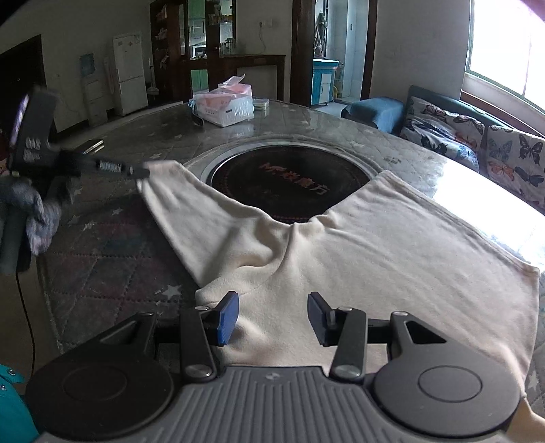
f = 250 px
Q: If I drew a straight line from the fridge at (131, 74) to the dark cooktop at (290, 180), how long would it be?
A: approx 4.229 m
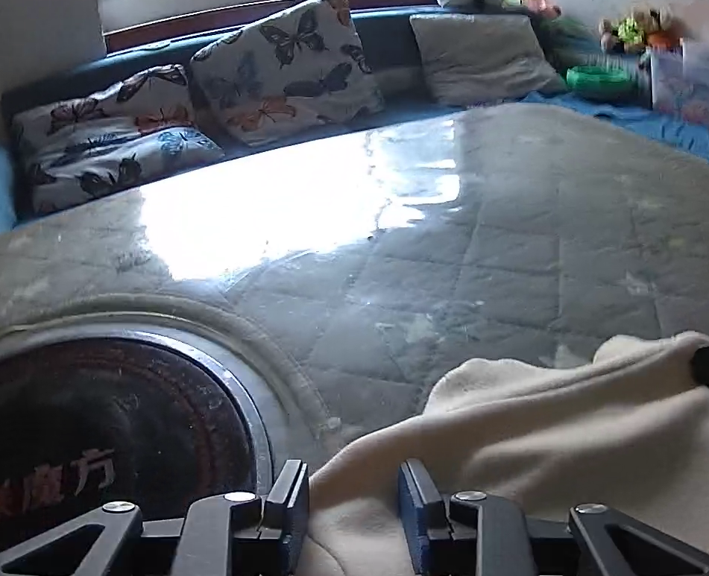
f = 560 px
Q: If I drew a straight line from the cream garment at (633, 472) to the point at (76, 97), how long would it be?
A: approx 1.973 m
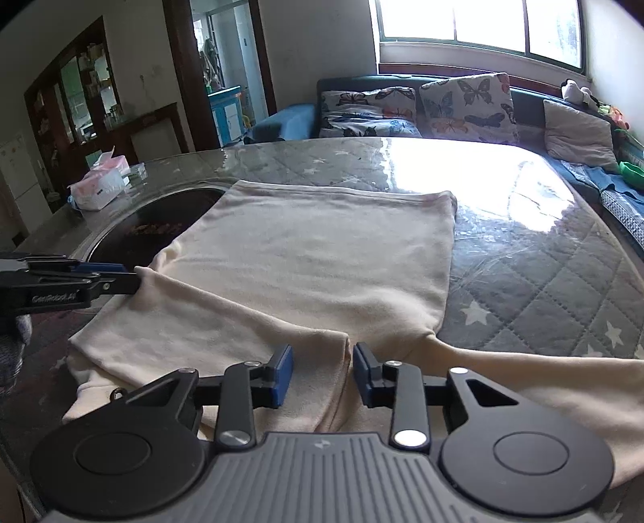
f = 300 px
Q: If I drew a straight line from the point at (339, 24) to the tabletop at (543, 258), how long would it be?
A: approx 2.139 m
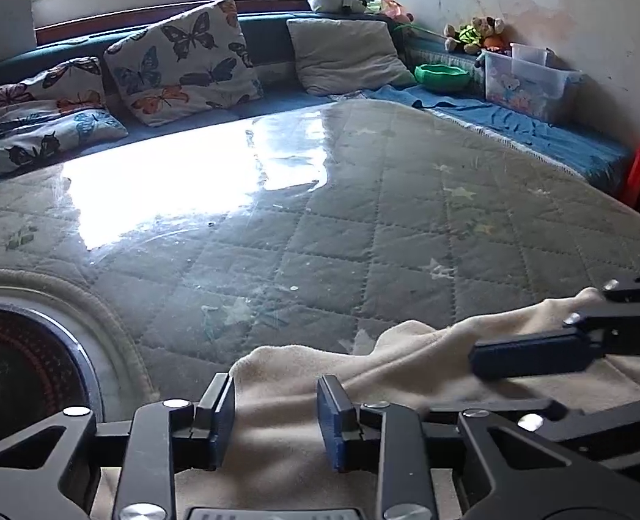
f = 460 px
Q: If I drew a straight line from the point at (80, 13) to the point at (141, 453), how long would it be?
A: approx 2.729 m
